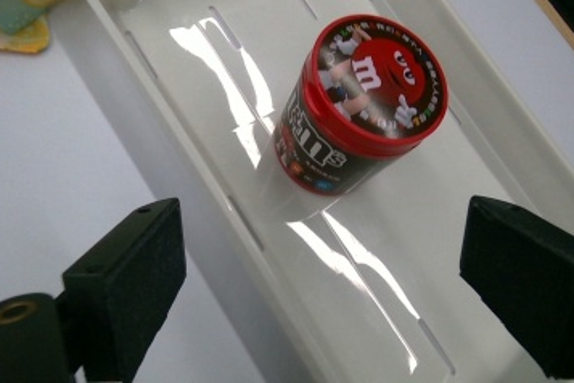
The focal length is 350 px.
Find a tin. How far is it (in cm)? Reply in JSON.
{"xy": [364, 108], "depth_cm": 13.8}
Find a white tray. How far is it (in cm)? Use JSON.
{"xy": [372, 316], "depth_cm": 19.6}
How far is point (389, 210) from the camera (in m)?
0.22
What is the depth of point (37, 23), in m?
0.19
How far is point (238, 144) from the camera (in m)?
0.20
